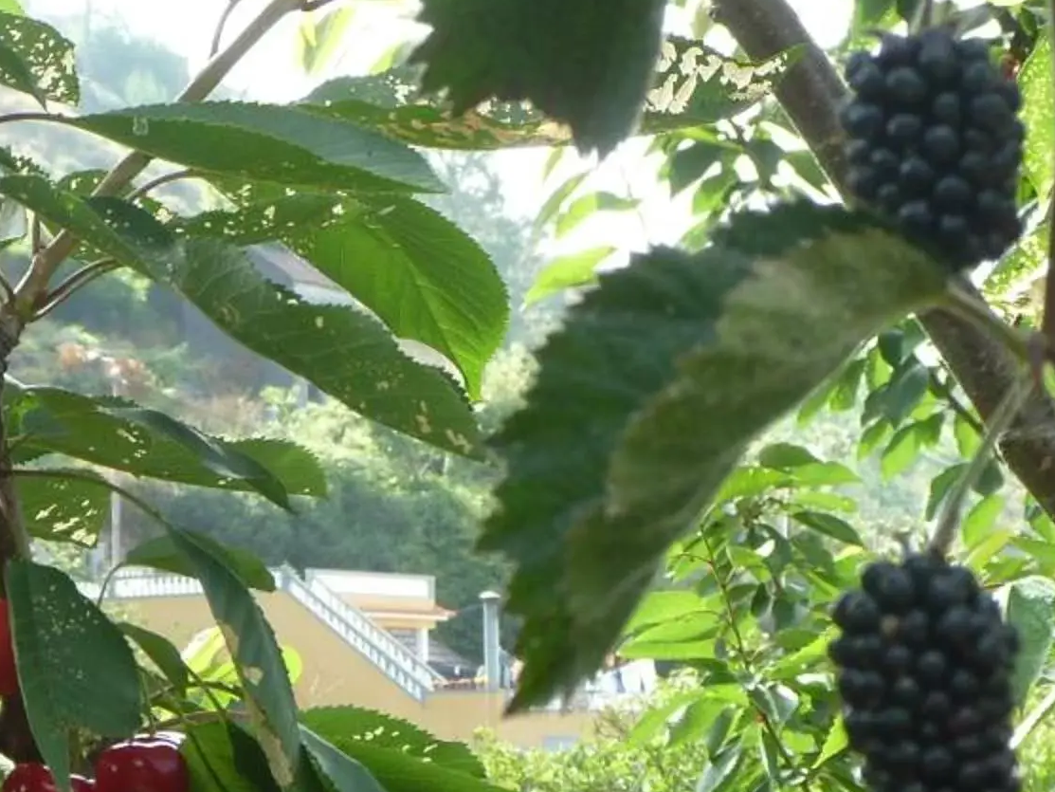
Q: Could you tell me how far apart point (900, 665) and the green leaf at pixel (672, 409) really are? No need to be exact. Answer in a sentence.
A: The distance of point (900, 665) from the green leaf at pixel (672, 409) is about 4 cm.
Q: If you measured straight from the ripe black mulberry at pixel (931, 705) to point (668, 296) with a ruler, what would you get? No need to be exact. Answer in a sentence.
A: Between the ripe black mulberry at pixel (931, 705) and point (668, 296), the distance is 5 cm.
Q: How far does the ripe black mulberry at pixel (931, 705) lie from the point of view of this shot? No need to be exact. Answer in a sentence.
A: Along the camera's viewing axis, the ripe black mulberry at pixel (931, 705) is 41 cm out.
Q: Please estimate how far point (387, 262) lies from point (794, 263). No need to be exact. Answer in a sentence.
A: Measured in 3D, the distance from point (387, 262) to point (794, 263) is 7 cm.
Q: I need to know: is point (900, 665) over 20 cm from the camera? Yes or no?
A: Yes.
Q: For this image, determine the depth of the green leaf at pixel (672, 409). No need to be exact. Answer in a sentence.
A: The depth at the green leaf at pixel (672, 409) is 40 cm.
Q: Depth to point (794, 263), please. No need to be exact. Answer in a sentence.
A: The distance from the camera to point (794, 263) is 40 cm.
